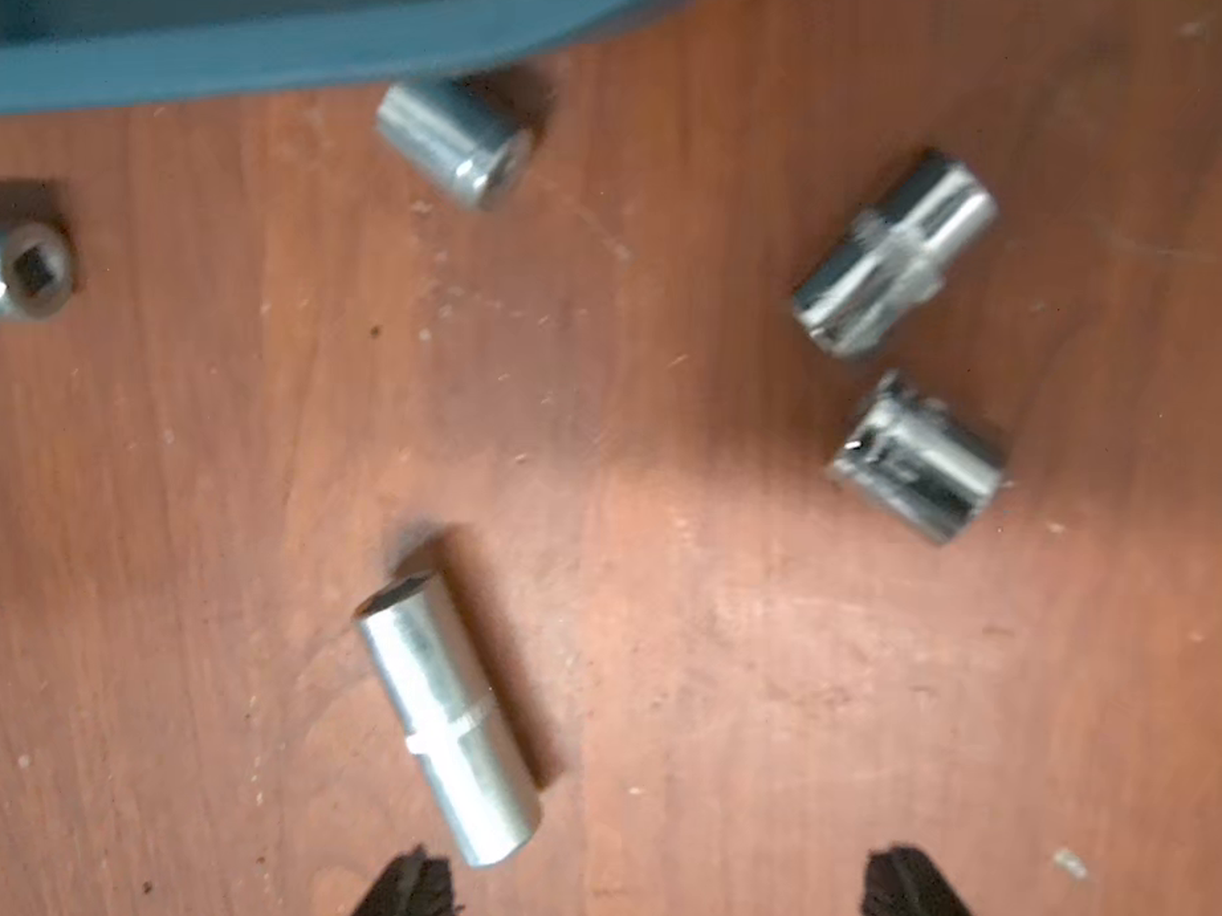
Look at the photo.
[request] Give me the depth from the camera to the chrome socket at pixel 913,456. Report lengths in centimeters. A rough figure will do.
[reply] Around 13 centimeters.
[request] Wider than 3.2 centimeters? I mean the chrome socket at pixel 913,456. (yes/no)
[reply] No.
